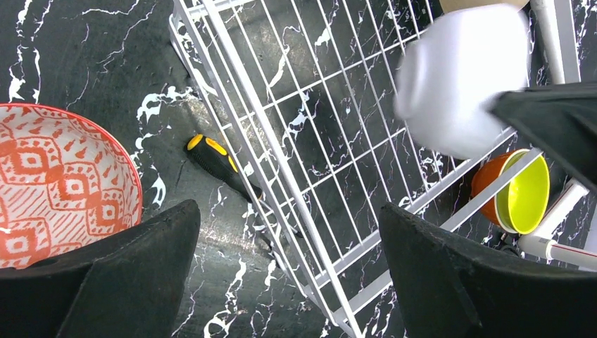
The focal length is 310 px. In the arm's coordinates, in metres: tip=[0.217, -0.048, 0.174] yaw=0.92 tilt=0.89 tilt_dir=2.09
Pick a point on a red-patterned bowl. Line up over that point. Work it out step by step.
Red-patterned bowl: at (71, 198)
Going straight down, the gripper lands at: (221, 179)
Gap right in the image ≈ -0.113 m
Gap up in the image ≈ -0.008 m
Image right, in the arm's axes = (cos(yaw), sin(yaw)) = (cos(0.92), sin(0.92)) = (0.606, 0.796)
Image up, in the arm's axes = (-sin(yaw), cos(yaw)) = (-0.796, 0.606)
Move = gap right · image right + gap up · image up = -0.113 · (0.606, 0.796) + (-0.008) · (-0.796, 0.606) = (-0.062, -0.095) m
Target = tip + move = (0.217, -0.048) + (-0.062, -0.095) = (0.155, -0.143) m
Distance to move = √((-0.062)² + (-0.095)²) = 0.113 m
Lined up before the move (within 0.02 m)? 0.113 ≥ 0.02, so no
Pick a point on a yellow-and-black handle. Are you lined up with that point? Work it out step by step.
Yellow-and-black handle: at (208, 153)
Going straight down, the gripper lands at: (221, 179)
Gap right in the image ≈ -0.014 m
Gap up in the image ≈ 0.025 m
Image right, in the arm's axes = (cos(yaw), sin(yaw)) = (cos(0.92), sin(0.92)) = (0.606, 0.796)
Image up, in the arm's axes = (-sin(yaw), cos(yaw)) = (-0.796, 0.606)
Move = gap right · image right + gap up · image up = -0.014 · (0.606, 0.796) + 0.025 · (-0.796, 0.606) = (-0.028, 0.004) m
Target = tip + move = (0.217, -0.048) + (-0.028, 0.004) = (0.189, -0.044) m
Distance to move = √((-0.028)² + 0.004²) = 0.028 m
Lined up (within 0.02 m)? 0.028 ≥ 0.02, so no
